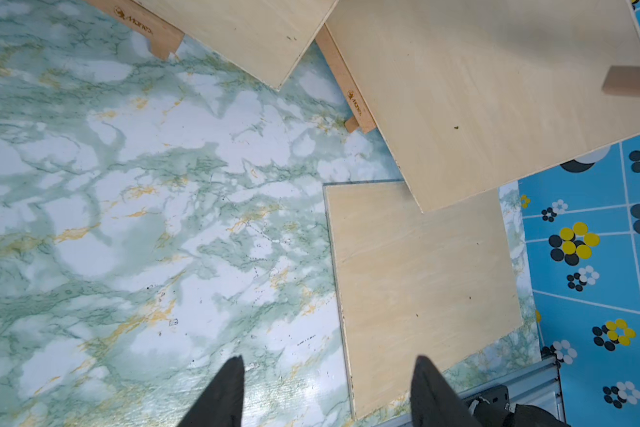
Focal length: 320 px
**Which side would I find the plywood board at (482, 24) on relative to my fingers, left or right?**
For the plywood board at (482, 24), it's right.

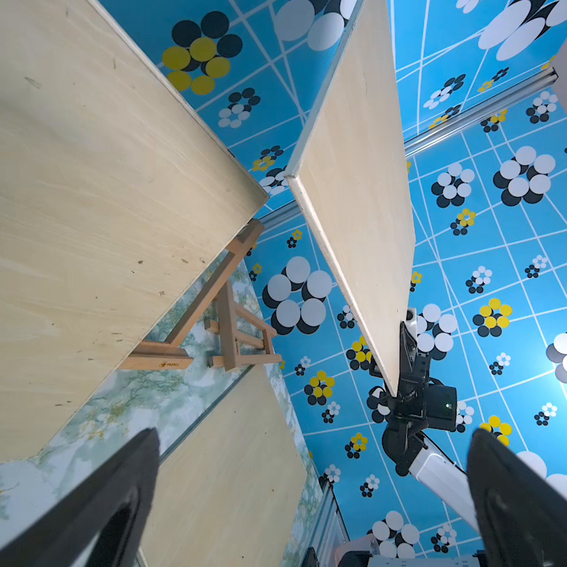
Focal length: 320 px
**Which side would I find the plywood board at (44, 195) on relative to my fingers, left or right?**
For the plywood board at (44, 195), it's left.

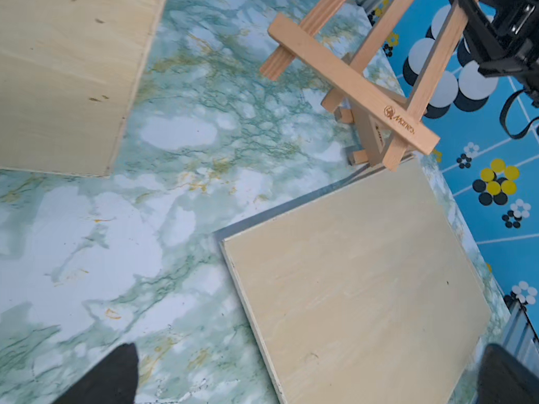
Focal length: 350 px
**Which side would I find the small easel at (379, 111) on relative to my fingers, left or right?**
For the small easel at (379, 111), it's right.

